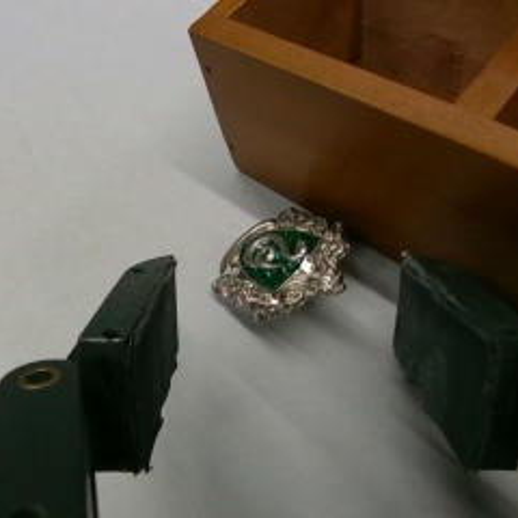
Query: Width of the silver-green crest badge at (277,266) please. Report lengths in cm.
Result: Around 3.5 centimeters, I'd say.
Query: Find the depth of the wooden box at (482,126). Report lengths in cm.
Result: Roughly 7.7 centimeters.
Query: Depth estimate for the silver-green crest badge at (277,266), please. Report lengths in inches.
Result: Roughly 4.6 inches.
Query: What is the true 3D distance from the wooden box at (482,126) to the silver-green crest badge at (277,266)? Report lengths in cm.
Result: ~5.6 centimeters
